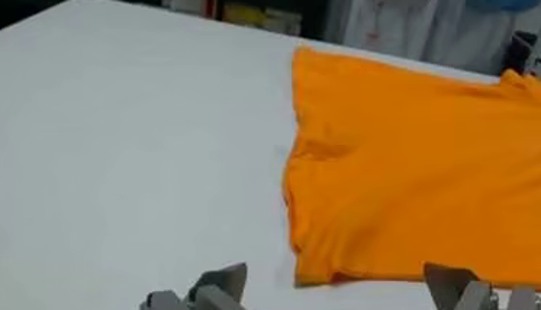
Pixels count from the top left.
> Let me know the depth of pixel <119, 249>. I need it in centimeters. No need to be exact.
approx. 28 cm
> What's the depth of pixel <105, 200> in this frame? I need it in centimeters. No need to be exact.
approx. 32 cm
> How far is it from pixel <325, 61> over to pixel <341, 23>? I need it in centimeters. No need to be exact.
approx. 119 cm
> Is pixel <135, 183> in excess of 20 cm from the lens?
yes
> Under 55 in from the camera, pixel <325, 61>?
yes
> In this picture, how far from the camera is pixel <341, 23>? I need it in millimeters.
approx. 1742 mm
